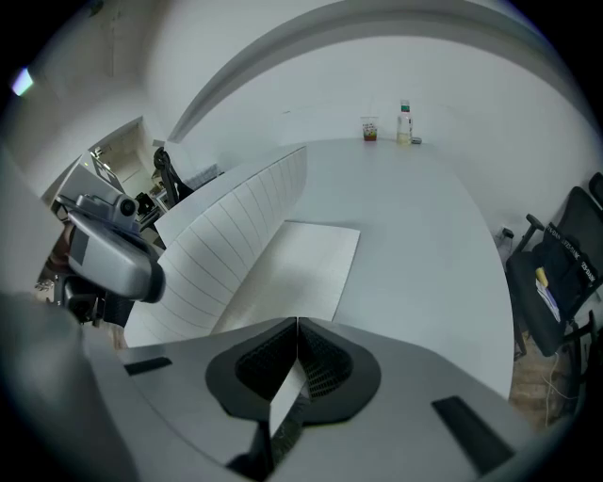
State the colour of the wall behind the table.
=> The wall behind the table is white.
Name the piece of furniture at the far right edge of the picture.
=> A black chair
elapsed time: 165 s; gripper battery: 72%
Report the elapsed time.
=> The elapsed time is 165 s.
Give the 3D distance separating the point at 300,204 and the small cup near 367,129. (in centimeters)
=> It's about 67.2 centimeters.
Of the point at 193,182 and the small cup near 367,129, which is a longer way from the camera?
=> The point at 193,182 is further.
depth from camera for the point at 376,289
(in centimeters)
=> It's 11.6 centimeters away.
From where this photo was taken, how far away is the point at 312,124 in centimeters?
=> It's 74.5 centimeters away.
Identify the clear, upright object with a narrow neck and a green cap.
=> It is a bottle.
